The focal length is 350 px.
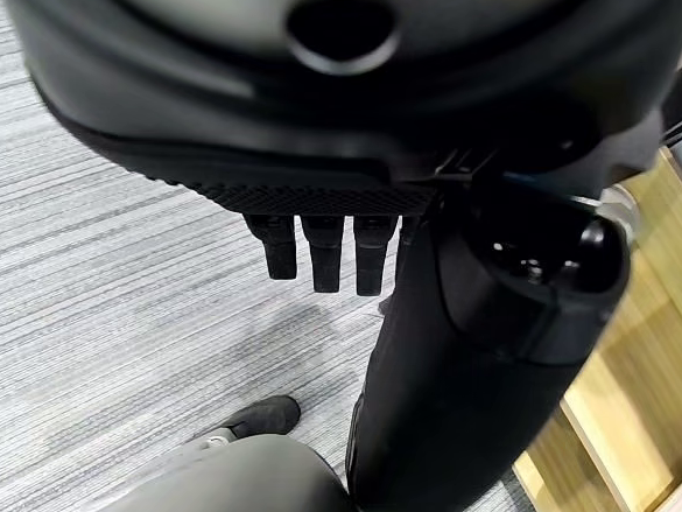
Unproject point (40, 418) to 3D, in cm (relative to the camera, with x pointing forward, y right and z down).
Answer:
(49.2, -41.2, 22.3)

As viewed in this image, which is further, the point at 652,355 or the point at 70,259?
the point at 70,259

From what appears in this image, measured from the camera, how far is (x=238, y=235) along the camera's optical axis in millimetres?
584

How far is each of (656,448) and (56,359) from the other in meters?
0.756

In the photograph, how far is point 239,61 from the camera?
0.054 m

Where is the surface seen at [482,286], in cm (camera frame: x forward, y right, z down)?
(5.0, 2.0, 0.4)

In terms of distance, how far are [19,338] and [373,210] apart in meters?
0.634

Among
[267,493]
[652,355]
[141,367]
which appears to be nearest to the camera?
[267,493]

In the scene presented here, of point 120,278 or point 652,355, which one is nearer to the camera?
point 652,355

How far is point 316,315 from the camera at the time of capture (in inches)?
22.61

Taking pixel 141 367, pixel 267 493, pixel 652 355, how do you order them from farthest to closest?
pixel 141 367
pixel 652 355
pixel 267 493

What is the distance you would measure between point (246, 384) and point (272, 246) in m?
0.435

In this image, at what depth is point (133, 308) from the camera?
536mm

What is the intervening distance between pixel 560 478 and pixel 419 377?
2.055 ft

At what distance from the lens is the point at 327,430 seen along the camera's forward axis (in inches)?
21.05

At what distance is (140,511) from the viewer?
93mm

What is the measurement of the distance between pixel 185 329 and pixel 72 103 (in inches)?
20.87

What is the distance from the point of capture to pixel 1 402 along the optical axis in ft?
1.602

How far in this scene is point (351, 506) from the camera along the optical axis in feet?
0.346

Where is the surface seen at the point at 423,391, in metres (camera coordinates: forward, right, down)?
(0.060, 0.015, 0.024)

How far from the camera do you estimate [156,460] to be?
19.59 inches

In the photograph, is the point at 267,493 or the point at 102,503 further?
the point at 102,503

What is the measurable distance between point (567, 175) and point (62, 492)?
2.221 feet
